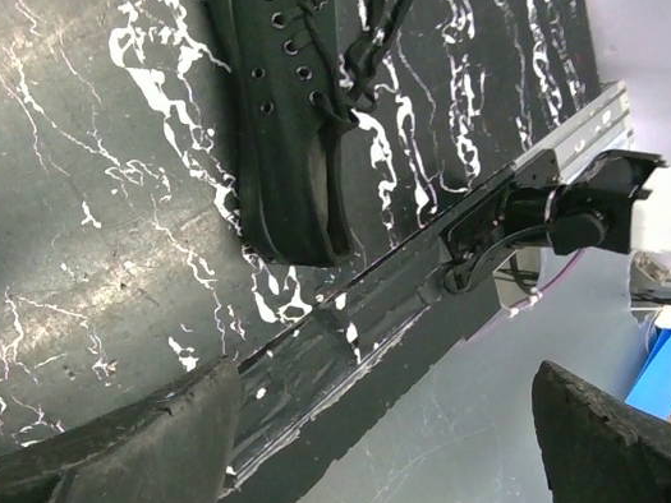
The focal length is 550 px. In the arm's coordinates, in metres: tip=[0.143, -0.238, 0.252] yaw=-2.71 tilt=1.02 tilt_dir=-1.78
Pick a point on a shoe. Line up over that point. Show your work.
Shoe: pixel (302, 95)
Spot straight below the gripper: (99, 290)
Gap right in the image: about 0.102 m
Gap up in the image: about 0.116 m
Image right, in the arm's axes = (cos(yaw), sin(yaw)) = (cos(-2.71), sin(-2.71)) = (-0.908, -0.418)
Image up, in the arm's axes = (-sin(yaw), cos(yaw)) = (0.418, -0.908)
Move = gap right * image right + gap up * image up = 0.102 * (-0.908, -0.418) + 0.116 * (0.418, -0.908) = (-0.044, -0.148) m
Target = tip + move = (0.143, -0.238) + (-0.044, -0.148) = (0.099, -0.386) m
Distance to move = sqrt((-0.044)^2 + (-0.148)^2) = 0.154 m
Lined up before the move (within 0.02 m)? 0.154 >= 0.02, so no
